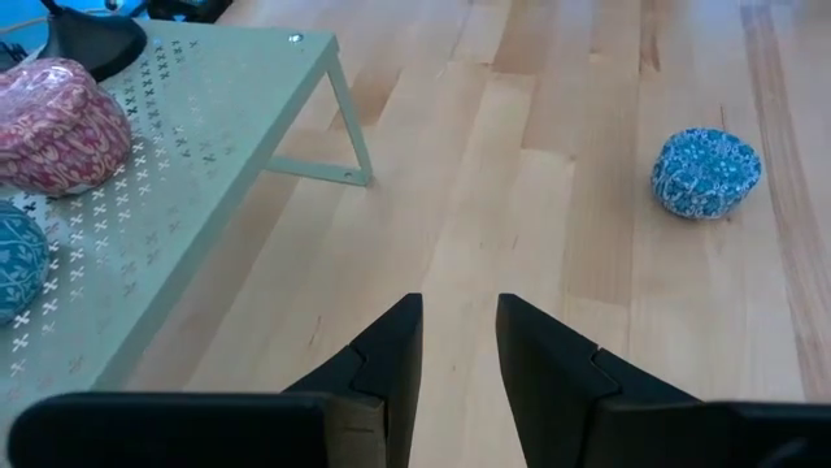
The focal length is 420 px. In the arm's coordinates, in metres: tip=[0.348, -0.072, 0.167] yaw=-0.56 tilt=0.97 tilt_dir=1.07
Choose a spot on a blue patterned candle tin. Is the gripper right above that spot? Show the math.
Blue patterned candle tin: at (708, 167)
Where the gripper would land: (463, 440)
Gap right in the image ≈ 0.182 m
Gap up in the image ≈ 0.164 m
Image right, in the arm's axes = (cos(yaw), sin(yaw)) = (cos(-0.56), sin(-0.56)) = (0.847, -0.531)
Image up, in the arm's axes = (-sin(yaw), cos(yaw)) = (0.531, 0.847)
Move = gap right × image right + gap up × image up = 0.182 × (0.847, -0.531) + 0.164 × (0.531, 0.847) = (0.241, 0.042) m
New position = tip + move = (0.348, -0.072) + (0.241, 0.042) = (0.589, -0.030) m
Distance to move = √(0.241² + 0.042²) = 0.245 m
Lined up (within 0.02 m)? 0.245 ≥ 0.02, so no
